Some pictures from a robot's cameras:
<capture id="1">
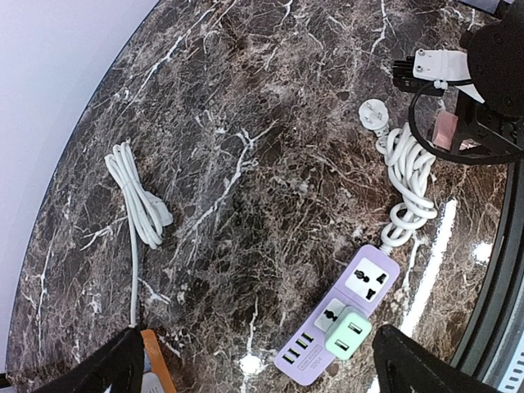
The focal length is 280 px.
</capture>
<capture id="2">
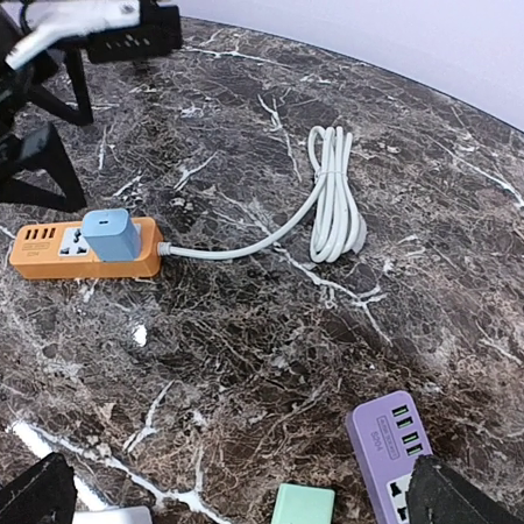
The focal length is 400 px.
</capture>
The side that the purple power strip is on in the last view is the right.
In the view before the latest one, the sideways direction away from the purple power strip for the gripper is left.
